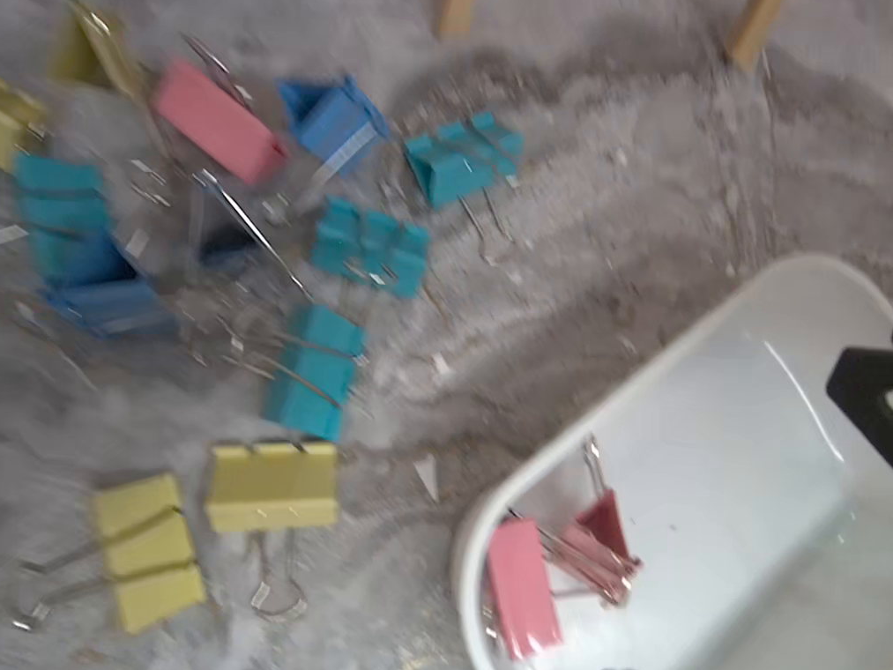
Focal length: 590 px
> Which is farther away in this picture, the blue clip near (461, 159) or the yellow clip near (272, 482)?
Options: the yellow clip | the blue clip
the blue clip
